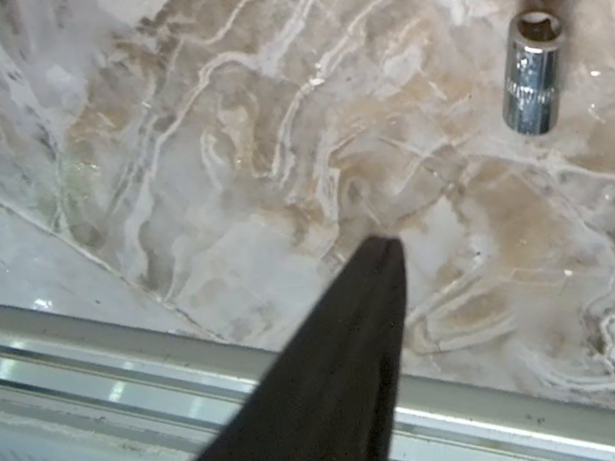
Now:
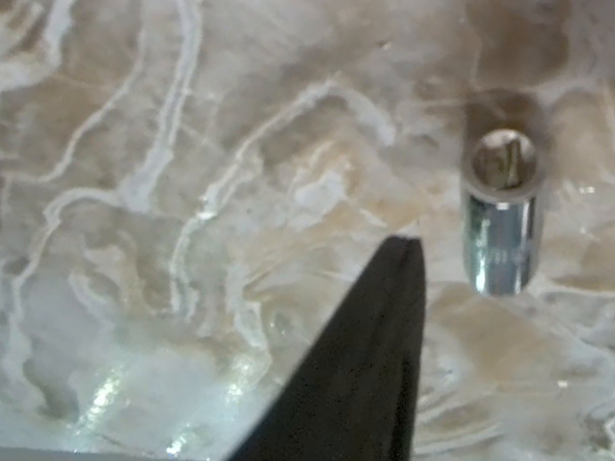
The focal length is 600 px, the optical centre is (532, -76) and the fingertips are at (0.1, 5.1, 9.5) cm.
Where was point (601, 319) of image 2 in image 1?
[601, 202]
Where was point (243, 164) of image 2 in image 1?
[352, 36]
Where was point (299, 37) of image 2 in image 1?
out of view
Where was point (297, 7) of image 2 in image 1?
out of view
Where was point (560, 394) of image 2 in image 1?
[565, 284]
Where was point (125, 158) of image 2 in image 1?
[269, 27]
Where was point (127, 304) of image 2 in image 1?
[238, 167]
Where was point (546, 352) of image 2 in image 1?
[557, 236]
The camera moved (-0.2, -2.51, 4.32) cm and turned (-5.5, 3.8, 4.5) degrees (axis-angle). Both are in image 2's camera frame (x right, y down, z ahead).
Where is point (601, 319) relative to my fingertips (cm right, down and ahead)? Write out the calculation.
Match in image 1: (601, 202)
Lens distortion: small
Without the rotation = (601, 202) rotated by (5.5, -3.8, -4.5) degrees = (578, 129)
Parallax in y = 129 - 319 = -190 px
Pixels from centre = 129 - (-76) = 205 px
Depth = (focal length * move down - pixels from centre * move ahead) / parallax = (600 * (-2.51) - 205 * 4.32) / (-190) = (-1506 - 885.6) / (-190) = -2391.6 / (-190) = 12.6 cm
Right of the camera ≈ 1.4 cm
Down from the camera ≈ 7.8 cm
Offset = (right, down, depth) - fingertips = (1.4, 7.8, 12.6) - (0.1, 5.1, 9.5) = (1.3, 2.7, 3.1) cm
Between the fingers? no
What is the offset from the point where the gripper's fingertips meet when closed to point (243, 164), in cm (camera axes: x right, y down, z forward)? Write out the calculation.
Match in image 1: (352, 36)
Lens distortion: small
Without the rotation = (352, 36) rotated by (5.5, -3.8, -4.5) degrees = (318, -6)
Parallax in y = -6 - 164 = -170 px
Pixels from centre = -6 - (-76) = 70 px
Depth = (focal length * move down - pixels from centre * move ahead) / parallax = (600 * (-2.51) - 70 * 4.32) / (-170) = (-1506 - 302.4) / (-170) = -1808.4 / (-170) = 10.6 cm
Right of the camera ≈ -5.1 cm
Down from the camera ≈ 4.0 cm
Offset = (right, down, depth) - fingertips = (-5.1, 4.0, 10.6) - (0.1, 5.1, 9.5) = (-5.2, -1.1, 1.1) cm
Between the fingers? no
